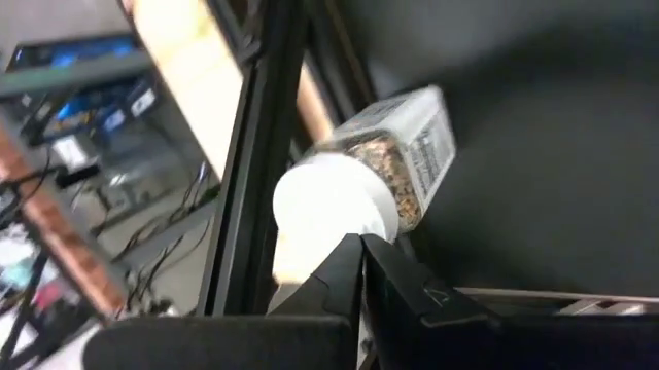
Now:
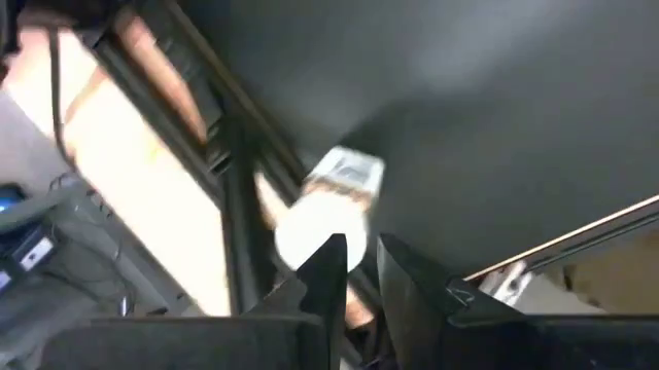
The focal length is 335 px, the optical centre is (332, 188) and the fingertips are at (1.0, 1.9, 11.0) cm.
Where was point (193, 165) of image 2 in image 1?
[238, 50]
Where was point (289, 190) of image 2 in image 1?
[343, 109]
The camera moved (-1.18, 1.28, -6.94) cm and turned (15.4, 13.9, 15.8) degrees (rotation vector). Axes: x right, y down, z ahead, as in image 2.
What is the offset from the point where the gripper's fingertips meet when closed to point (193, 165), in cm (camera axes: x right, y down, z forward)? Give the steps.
Same point in image 1: (238, 50)
Lens distortion: small
With the camera's turn undone = (238, 50) rotated by (-15.4, -13.9, -15.8) degrees = (127, 180)
Disparity in x = 127 - 193 = -66 px
Pixels from centre = 127 - 332 = -205 px
Depth = (focal length × move right - pixels from centre × move ahead) / disparity = (335 × (-1.18) - (-205) × (-6.94)) / (-66) = (-395.3 - 1422.7) / (-66) = -1818 / (-66) = 27.5 cm
Right of the camera = (x - centre x) × depth / focal length = (193 - 332) × 27.5 / 335 = -11.4 cm
Down from the camera = (y - centre y) × depth / focal length = (165 - 188) × 27.5 / 335 = -1.9 cm
Offset = (right, down, depth) - fingertips = (-11.4, -1.9, 27.5) - (1.0, 1.9, 11.0) = (-12.4, -3.8, 16.5) cm
Is that point where the fingertips would close? no
